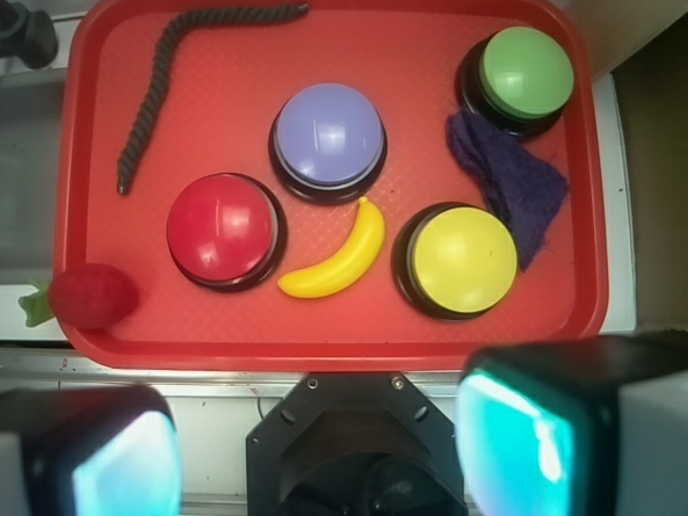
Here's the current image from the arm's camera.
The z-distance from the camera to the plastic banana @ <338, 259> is 26.2 cm.
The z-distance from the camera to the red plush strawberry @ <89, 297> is 23.5 cm.
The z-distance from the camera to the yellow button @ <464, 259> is 25.1 cm.
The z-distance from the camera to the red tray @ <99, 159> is 27.5 cm.
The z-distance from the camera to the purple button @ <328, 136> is 25.4 cm.
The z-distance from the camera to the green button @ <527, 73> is 27.0 cm.
